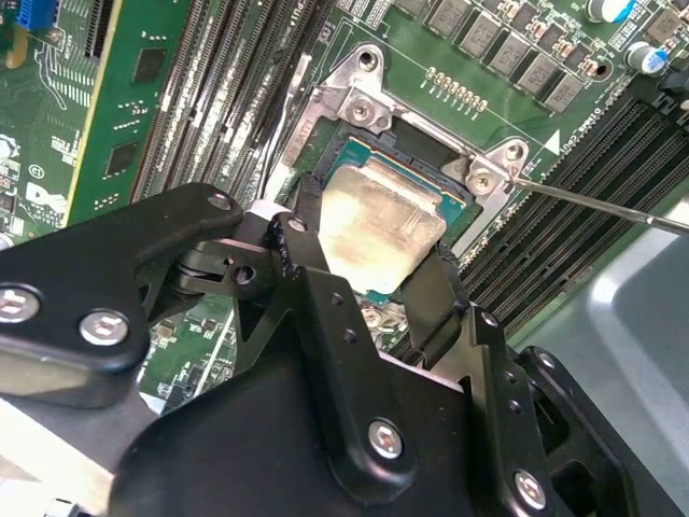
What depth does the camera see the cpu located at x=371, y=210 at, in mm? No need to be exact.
139 millimetres.
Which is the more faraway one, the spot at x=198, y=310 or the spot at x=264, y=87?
The spot at x=198, y=310.
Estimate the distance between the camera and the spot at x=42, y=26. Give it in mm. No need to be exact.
117 millimetres.
